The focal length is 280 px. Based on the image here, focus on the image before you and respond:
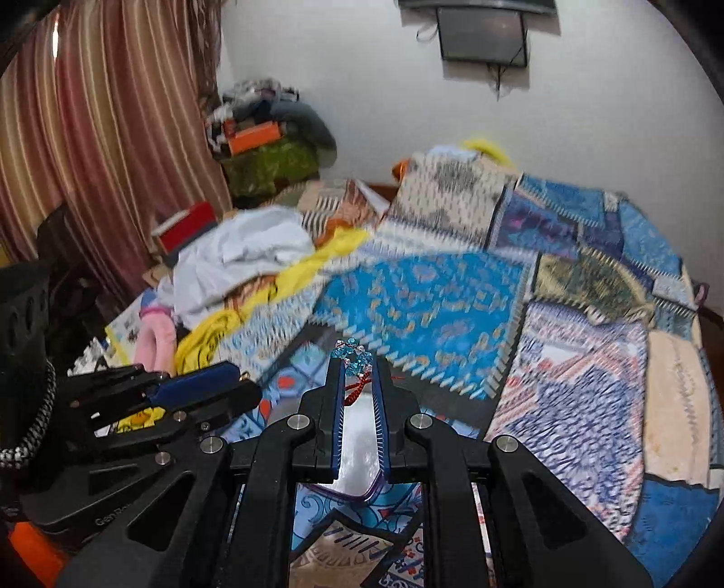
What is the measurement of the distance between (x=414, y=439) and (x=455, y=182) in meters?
0.576

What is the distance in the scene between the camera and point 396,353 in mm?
272

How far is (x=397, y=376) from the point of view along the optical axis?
10.06 inches

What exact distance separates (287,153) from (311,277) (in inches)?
49.96

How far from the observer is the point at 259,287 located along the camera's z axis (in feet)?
2.100

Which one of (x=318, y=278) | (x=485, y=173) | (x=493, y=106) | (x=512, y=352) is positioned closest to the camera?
(x=512, y=352)

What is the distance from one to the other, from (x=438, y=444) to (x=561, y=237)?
617 millimetres

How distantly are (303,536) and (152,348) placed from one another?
24.16 inches

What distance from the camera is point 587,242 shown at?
1.424 feet

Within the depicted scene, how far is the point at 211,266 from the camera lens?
2.254 ft

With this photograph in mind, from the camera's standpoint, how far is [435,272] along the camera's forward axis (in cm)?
33.9

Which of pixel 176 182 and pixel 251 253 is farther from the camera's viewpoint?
pixel 176 182

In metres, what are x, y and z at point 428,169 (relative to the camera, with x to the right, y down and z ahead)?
(0.170, -0.291, 0.565)

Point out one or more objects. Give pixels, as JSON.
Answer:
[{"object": "red cord", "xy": [356, 389]}]

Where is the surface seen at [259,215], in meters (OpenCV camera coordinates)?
(-0.316, -0.284, 0.889)

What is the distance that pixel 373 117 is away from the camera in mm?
1318

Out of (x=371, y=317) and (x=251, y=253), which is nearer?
(x=371, y=317)

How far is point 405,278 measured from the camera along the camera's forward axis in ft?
1.091
